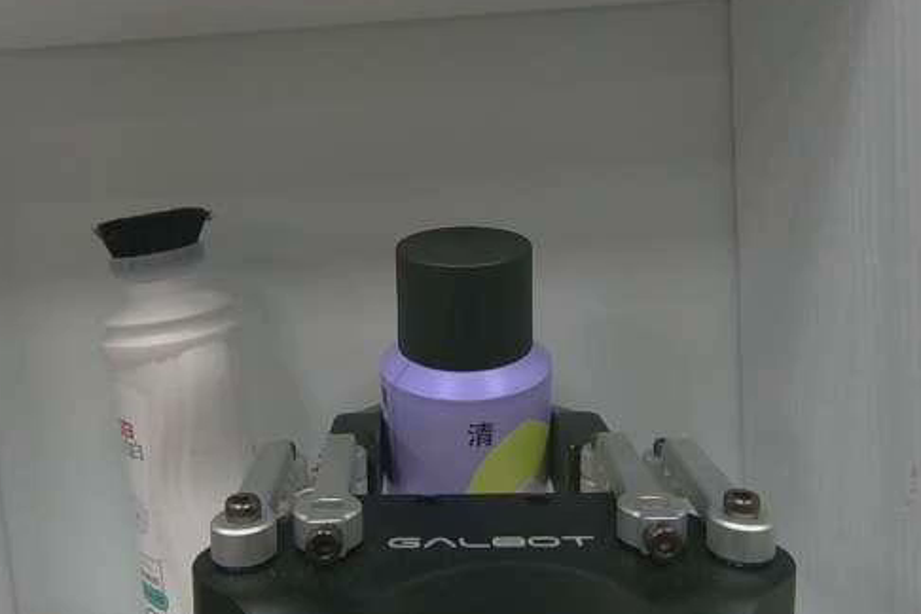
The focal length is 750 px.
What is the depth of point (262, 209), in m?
0.258
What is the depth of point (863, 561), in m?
0.185
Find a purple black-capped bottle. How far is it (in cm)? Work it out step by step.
Position in the image: (465, 372)
Endpoints: (383, 361), (550, 361)
Size in the image = 550 - 383 = 167 px
Physical size: about 4.5 cm
Depth = focal length * physical size / size in the image = 750 * 4.5 / 167 = 20.2 cm
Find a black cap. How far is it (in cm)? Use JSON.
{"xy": [465, 277], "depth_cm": 18.3}
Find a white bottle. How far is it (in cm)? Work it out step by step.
Position in the image: (165, 342)
Endpoints: (127, 462), (249, 446)
Size in the image = sqrt((249 - 127)^2 + (462 - 446)^2) = 123 px
Physical size: about 3.4 cm
Depth = focal length * physical size / size in the image = 750 * 3.4 / 123 = 20.7 cm
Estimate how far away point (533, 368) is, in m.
0.194
